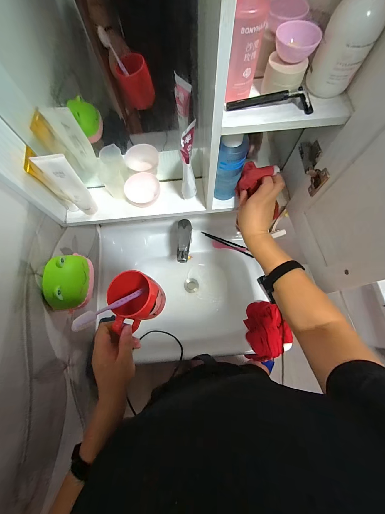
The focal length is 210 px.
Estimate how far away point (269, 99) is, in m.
0.293
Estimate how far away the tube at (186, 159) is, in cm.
42.8
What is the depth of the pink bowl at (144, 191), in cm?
51.1
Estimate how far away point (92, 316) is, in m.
0.347
